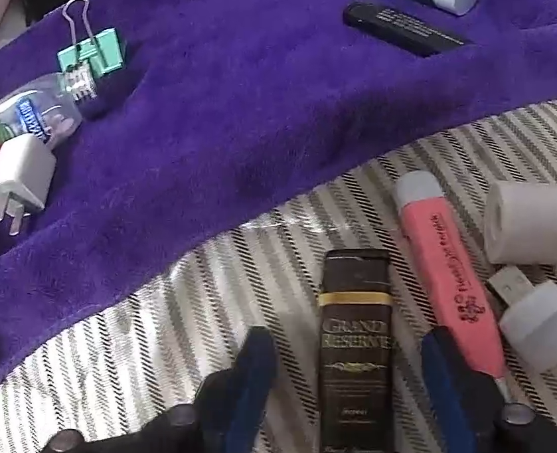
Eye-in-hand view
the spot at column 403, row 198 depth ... 137 millimetres
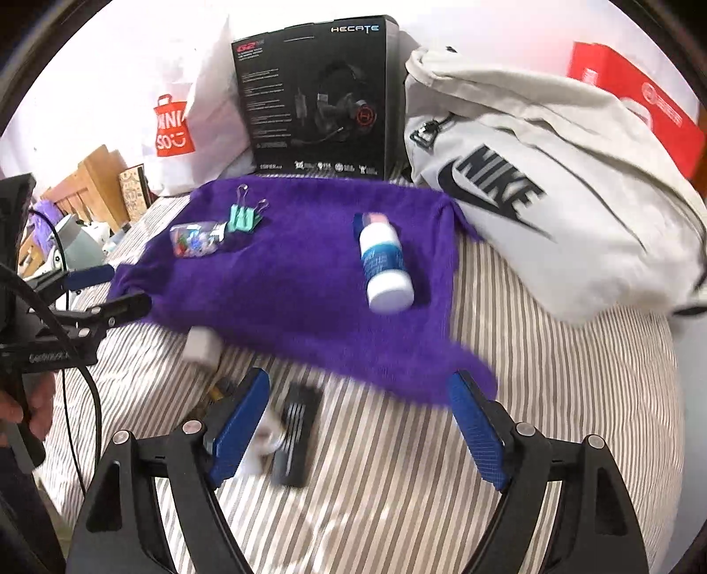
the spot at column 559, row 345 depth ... 202 millimetres
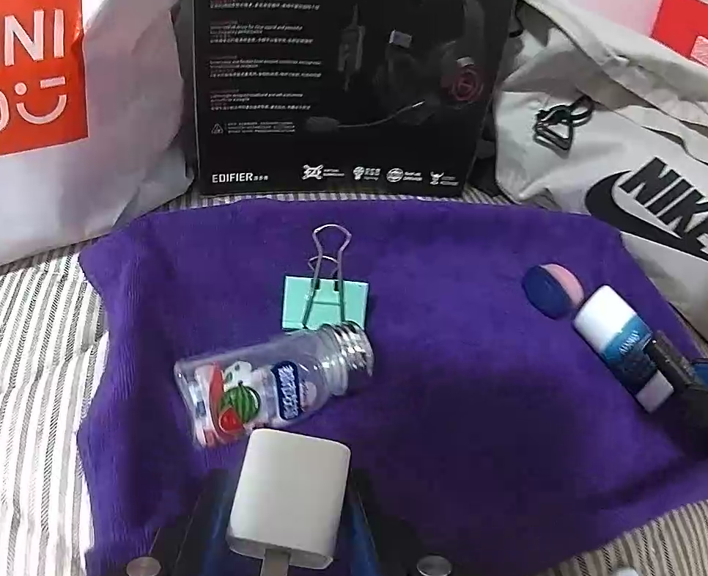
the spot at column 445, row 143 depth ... 331 millimetres
